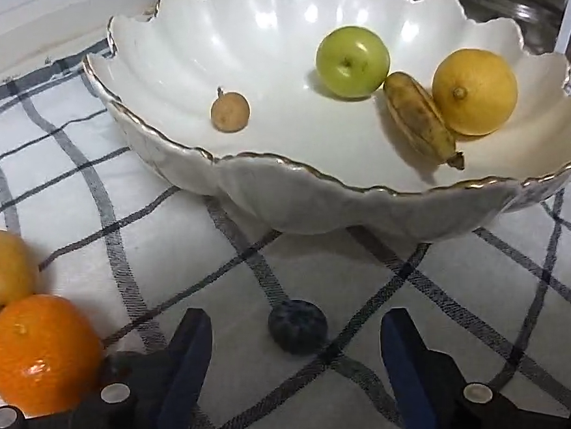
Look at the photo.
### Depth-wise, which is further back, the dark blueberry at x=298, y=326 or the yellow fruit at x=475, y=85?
the yellow fruit

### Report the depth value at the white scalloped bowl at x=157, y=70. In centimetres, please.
~22.9 centimetres

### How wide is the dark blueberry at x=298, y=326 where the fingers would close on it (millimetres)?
~21 millimetres

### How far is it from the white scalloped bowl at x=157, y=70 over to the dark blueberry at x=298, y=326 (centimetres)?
~18.1 centimetres

